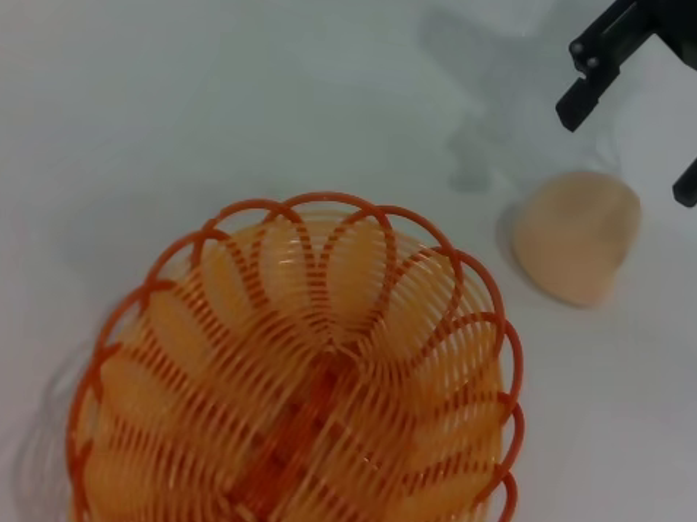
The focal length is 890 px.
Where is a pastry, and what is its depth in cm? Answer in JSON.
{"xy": [575, 235], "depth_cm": 39.8}
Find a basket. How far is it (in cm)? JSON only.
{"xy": [430, 327], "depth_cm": 34.5}
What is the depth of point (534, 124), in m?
0.488
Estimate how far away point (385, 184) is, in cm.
42.3
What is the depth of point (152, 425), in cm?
29.4
